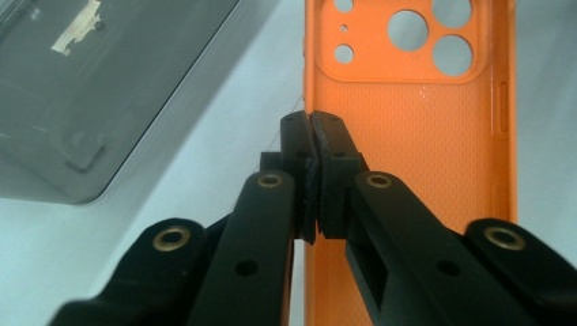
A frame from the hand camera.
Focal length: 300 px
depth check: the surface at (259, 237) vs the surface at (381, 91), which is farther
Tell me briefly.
The surface at (381, 91) is more distant.

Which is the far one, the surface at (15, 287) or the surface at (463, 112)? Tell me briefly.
I think the surface at (15, 287).

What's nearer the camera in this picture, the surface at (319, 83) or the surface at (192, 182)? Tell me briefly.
The surface at (319, 83) is nearer.

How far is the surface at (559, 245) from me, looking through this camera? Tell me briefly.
Somewhere near 15.7 cm.

